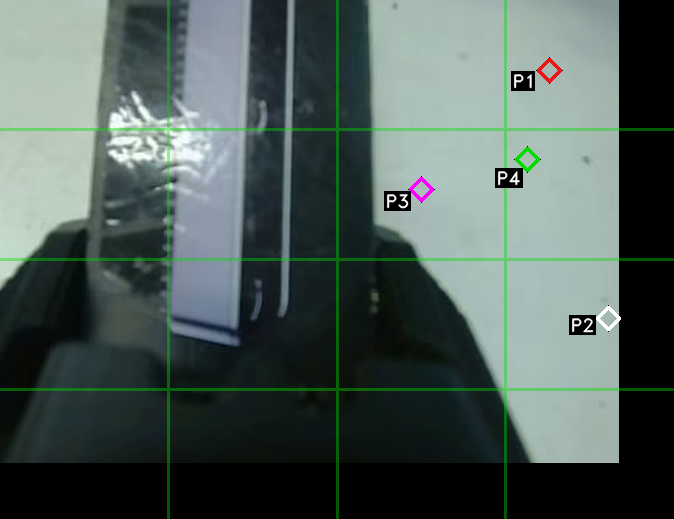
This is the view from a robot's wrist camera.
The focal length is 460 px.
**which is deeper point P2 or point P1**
point P1

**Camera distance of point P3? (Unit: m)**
0.169

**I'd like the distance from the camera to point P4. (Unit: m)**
0.198

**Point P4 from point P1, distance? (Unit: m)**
0.056

